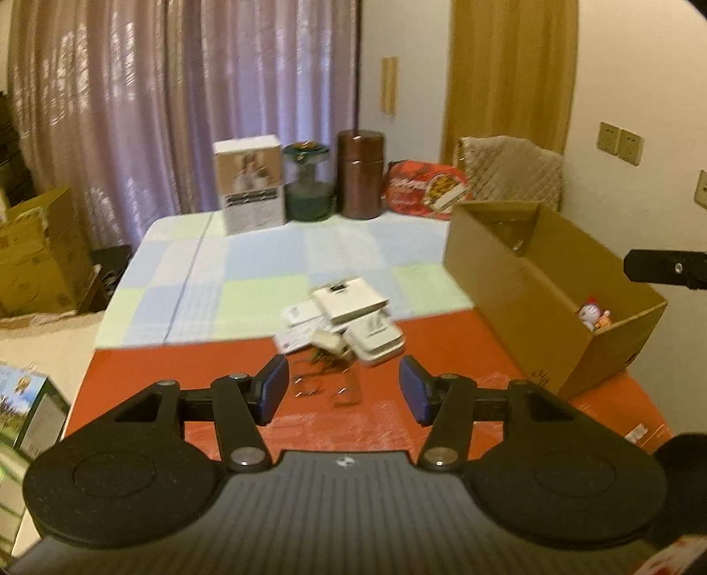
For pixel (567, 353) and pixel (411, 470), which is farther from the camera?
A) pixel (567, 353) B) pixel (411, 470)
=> A
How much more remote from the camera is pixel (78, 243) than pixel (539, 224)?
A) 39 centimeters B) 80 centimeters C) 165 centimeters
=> A
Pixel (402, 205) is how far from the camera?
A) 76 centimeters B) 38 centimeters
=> A
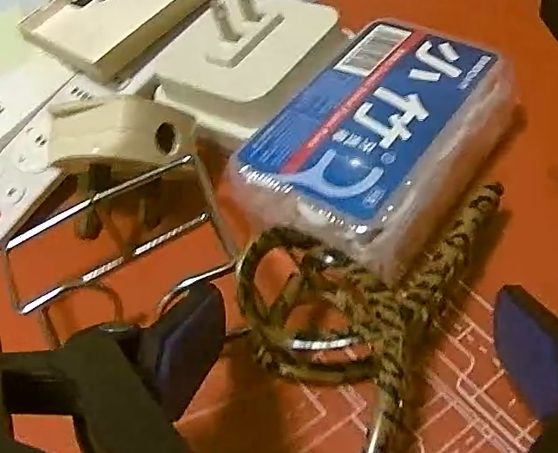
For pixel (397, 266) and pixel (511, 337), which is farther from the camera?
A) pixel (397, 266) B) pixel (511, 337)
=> A
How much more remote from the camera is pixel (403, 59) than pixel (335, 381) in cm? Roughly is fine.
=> 3 centimeters.
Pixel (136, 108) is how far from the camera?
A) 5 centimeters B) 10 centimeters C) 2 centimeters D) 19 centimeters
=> D
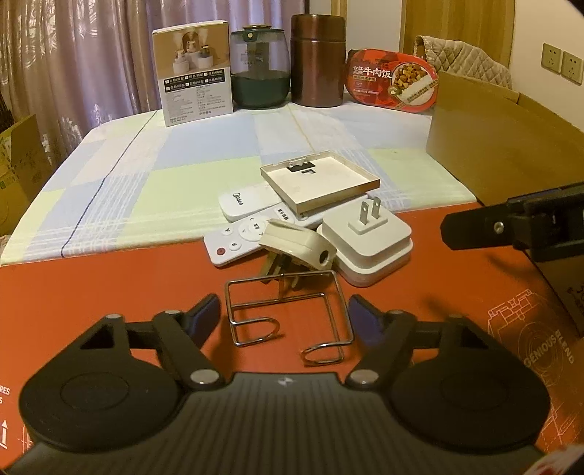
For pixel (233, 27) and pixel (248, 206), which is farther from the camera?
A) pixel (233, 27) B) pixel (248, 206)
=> A
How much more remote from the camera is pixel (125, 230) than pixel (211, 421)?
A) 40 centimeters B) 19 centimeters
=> B
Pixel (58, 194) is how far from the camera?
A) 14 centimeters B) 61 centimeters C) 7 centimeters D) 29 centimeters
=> D
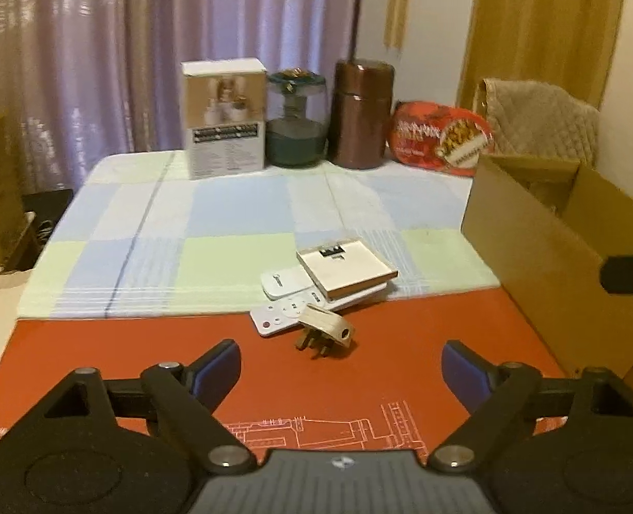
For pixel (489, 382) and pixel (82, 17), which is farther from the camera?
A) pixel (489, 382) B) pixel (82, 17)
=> B
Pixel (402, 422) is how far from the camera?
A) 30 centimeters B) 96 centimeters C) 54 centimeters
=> A
